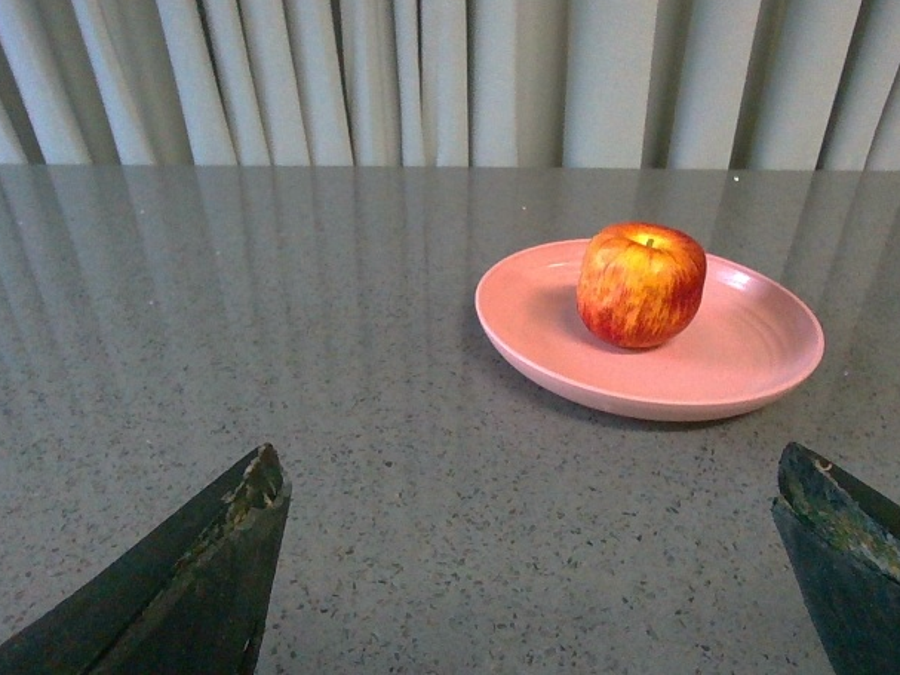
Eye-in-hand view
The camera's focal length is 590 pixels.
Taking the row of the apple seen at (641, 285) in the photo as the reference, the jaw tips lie below it.
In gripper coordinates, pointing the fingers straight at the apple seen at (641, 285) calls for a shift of 8.2 cm to the right and 6.5 cm down.
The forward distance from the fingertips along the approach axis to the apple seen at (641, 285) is 19.9 cm.
